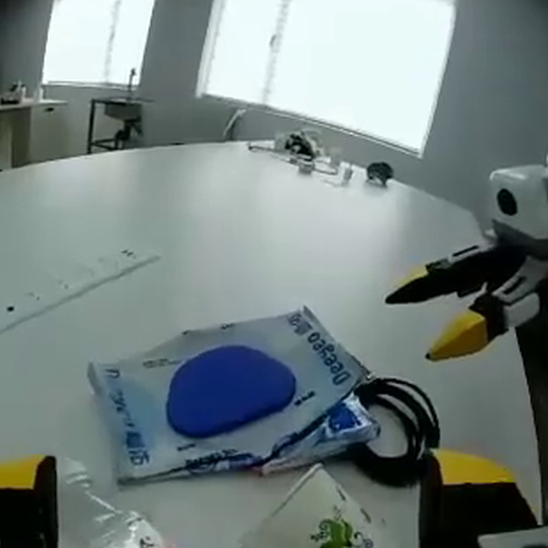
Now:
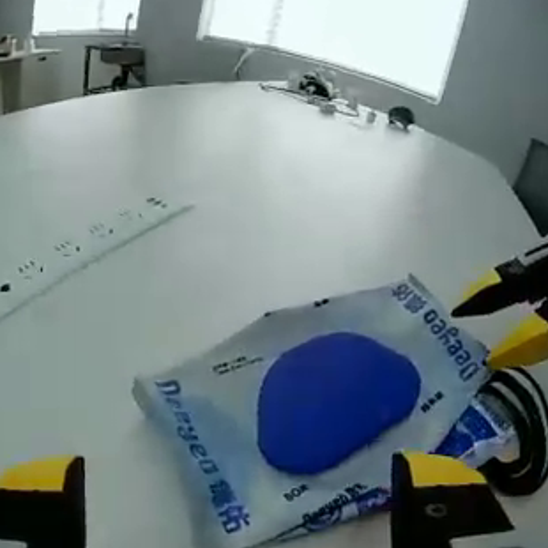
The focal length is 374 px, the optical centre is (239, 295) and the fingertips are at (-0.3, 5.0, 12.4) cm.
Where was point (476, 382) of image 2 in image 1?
[347, 386]
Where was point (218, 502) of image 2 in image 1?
[130, 445]
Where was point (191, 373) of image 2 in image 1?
[128, 365]
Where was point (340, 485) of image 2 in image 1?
[218, 447]
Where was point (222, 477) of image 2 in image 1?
[137, 431]
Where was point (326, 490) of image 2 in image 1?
[207, 448]
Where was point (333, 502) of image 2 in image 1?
[210, 456]
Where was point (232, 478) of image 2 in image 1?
[144, 432]
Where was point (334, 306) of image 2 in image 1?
[237, 329]
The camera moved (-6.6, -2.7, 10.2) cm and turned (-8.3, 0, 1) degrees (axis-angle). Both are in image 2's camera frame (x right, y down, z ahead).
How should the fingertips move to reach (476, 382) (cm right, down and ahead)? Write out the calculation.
Same point in image 1: (347, 386)
Lens distortion: too large to triangulate
Depth ≈ 21.0 cm
Right of the camera ≈ 15.9 cm
Down from the camera ≈ 5.8 cm
Offset = (right, down, depth) − fingertips = (15.9, 5.8, 21.0) − (-0.3, 5.0, 12.4) = (16.2, 0.8, 8.6) cm
Between the fingers? no
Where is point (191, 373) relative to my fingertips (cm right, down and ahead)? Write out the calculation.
Same point in image 1: (128, 365)
Lens distortion: too large to triangulate
Depth ≈ 20.2 cm
Right of the camera = (x − centre x) × depth ÷ focal length = (191 − 239) × 20.2 ÷ 374 = -2.6 cm
Down from the camera = (y − centre y) × depth ÷ focal length = (373 − 295) × 20.2 ÷ 374 = 4.2 cm
Offset = (right, down, depth) − fingertips = (-2.6, 4.2, 20.2) − (-0.3, 5.0, 12.4) = (-2.3, -0.8, 7.8) cm
Between the fingers? no
